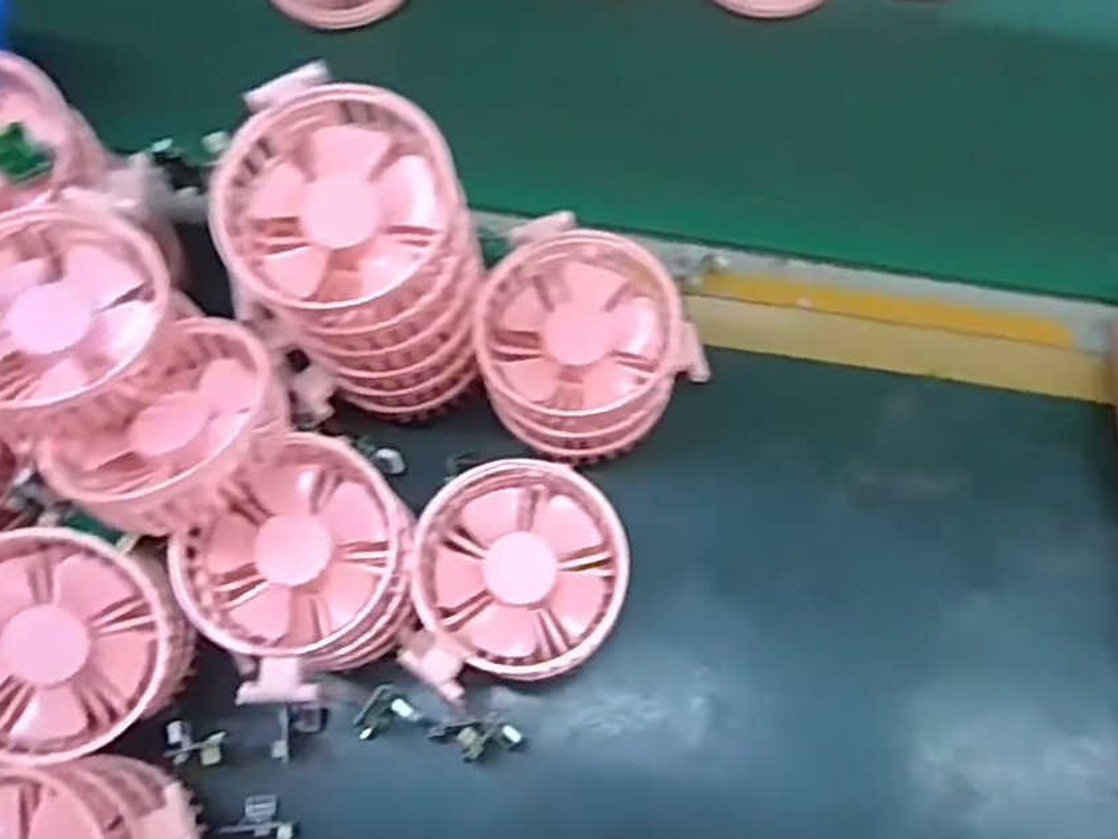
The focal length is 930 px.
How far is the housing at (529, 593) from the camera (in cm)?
41.8
